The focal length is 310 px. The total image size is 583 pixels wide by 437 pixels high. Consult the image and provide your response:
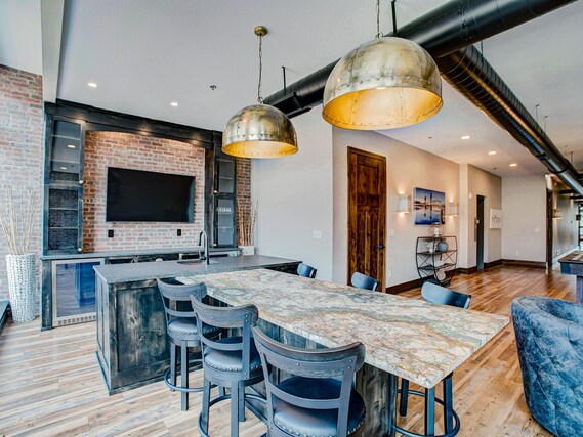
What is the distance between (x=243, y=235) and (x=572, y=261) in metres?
5.01

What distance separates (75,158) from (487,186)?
1055cm

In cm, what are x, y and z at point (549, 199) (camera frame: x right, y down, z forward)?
(803, -60, 1010)

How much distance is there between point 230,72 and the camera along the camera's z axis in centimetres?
339

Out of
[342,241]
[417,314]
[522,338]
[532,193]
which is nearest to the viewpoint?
[417,314]

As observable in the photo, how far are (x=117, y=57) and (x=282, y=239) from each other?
363 cm

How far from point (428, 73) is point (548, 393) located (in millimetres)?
2289

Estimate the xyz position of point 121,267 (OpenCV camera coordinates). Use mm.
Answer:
(-1707, 494, 3065)

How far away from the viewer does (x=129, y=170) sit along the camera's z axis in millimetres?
4914

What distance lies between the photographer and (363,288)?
8.45ft

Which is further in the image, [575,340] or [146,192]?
[146,192]

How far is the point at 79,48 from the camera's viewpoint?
9.53 feet

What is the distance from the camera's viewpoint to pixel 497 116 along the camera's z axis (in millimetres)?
3574

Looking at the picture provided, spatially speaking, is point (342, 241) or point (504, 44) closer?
point (504, 44)

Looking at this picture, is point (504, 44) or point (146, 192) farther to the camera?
point (146, 192)

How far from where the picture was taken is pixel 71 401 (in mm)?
2363

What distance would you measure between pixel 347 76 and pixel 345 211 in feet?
12.2

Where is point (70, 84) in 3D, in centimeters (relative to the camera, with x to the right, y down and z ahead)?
(-267, -162, 367)

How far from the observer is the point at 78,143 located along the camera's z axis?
4367 mm

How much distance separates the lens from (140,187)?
5.01 metres

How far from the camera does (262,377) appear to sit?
1.74 metres

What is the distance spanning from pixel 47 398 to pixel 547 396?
368cm

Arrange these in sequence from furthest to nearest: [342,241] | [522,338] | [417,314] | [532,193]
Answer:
[532,193] > [342,241] > [522,338] > [417,314]
